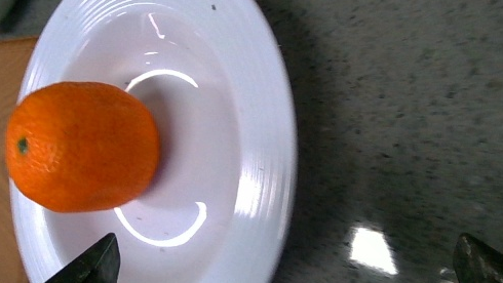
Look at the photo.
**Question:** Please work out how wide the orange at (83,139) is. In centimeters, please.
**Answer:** 7.4 centimeters

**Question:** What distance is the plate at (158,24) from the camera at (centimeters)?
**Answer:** 22.3 centimeters

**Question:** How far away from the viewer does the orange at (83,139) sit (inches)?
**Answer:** 7.5 inches

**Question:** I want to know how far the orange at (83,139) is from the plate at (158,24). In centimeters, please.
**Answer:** 7.7 centimeters

